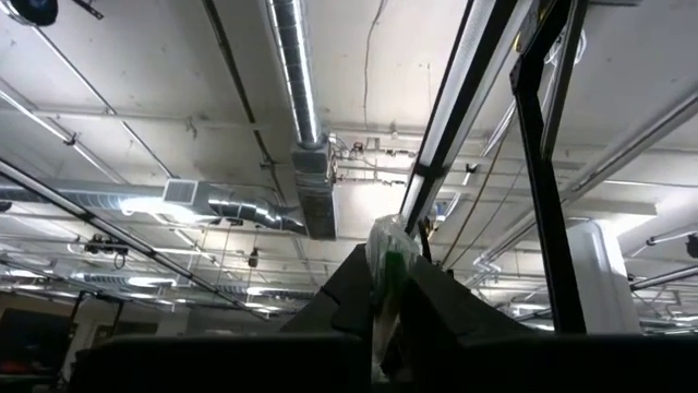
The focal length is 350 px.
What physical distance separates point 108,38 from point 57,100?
36.17 inches

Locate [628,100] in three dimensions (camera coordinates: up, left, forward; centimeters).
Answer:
(67.1, -187.6, 236.9)

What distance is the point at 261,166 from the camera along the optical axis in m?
3.266

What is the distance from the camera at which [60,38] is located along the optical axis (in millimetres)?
2163

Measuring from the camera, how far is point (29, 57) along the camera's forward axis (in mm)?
2294

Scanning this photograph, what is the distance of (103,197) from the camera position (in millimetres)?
3401

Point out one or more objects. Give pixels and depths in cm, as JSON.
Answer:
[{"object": "green handle", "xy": [388, 286], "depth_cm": 8.3}]

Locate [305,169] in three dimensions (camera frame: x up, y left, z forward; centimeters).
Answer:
(24.2, 37.1, 284.4)

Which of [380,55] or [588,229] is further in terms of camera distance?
[588,229]

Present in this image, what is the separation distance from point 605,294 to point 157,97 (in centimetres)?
421.8

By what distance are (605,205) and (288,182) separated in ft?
10.175

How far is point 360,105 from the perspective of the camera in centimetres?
251.1

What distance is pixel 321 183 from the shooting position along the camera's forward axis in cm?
300.3

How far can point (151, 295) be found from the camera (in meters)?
4.931

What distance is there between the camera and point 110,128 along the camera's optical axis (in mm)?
2887

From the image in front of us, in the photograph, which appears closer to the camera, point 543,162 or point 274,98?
point 543,162

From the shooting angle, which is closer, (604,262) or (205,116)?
(205,116)

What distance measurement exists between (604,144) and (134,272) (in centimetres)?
561.3
